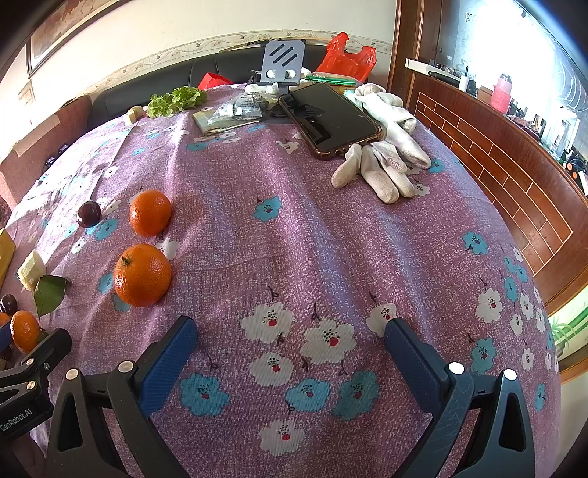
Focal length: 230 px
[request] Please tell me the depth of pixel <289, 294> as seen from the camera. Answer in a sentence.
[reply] The depth is 120 mm.
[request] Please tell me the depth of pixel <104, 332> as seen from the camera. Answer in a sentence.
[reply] The depth is 101 mm.
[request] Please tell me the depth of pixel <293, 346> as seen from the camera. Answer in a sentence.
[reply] The depth is 104 mm.
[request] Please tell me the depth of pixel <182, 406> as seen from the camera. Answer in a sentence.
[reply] The depth is 83 mm.
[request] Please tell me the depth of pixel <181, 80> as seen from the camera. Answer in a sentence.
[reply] The depth is 911 mm.
